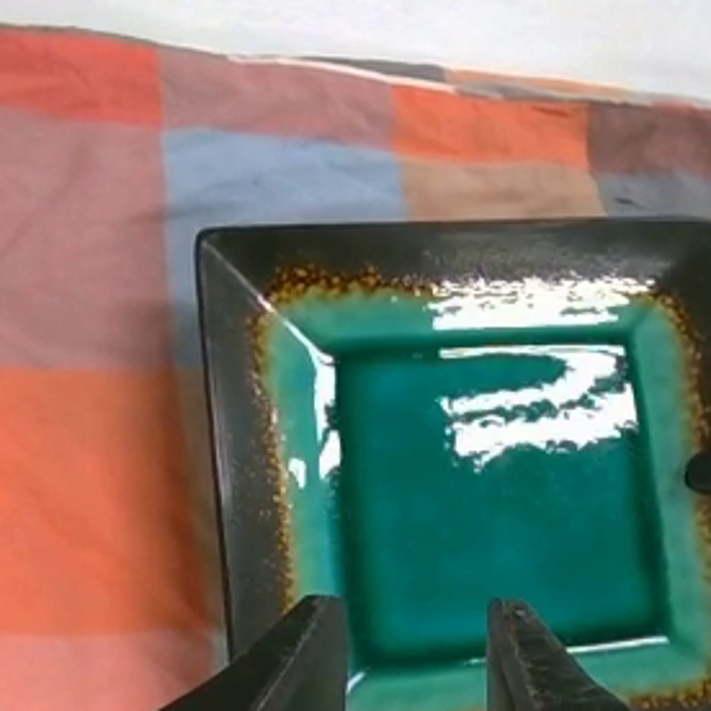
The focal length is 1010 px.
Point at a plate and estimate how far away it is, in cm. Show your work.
Location: (462, 413)
Edge pixels: (220, 525), (683, 466)
Span in pixels = √((683 - 220)² + (525 - 466)²) = 467 px
Real span ≈ 17.4 cm
Distance from the camera = focal length · real span / span in pixels = 1010 · 17.4 / 467 = 37.6 cm
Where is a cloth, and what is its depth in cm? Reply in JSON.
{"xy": [68, 158], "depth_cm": 39.0}
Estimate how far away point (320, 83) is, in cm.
43.8
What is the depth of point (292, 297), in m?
0.363
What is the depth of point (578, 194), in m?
0.481
